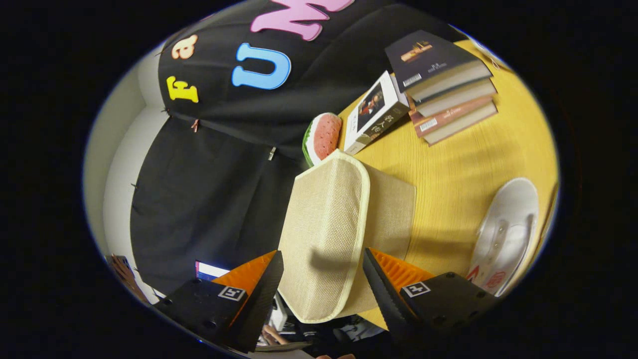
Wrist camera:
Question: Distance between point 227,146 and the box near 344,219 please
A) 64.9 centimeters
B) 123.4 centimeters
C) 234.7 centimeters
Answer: B

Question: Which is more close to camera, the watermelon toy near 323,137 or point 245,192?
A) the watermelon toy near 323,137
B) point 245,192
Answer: A

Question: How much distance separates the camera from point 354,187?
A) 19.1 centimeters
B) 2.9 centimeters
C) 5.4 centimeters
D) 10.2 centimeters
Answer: A

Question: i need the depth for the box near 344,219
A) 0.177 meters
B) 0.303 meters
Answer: A

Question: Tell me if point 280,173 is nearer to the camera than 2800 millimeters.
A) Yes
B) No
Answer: A

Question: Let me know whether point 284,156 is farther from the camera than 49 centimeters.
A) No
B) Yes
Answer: B

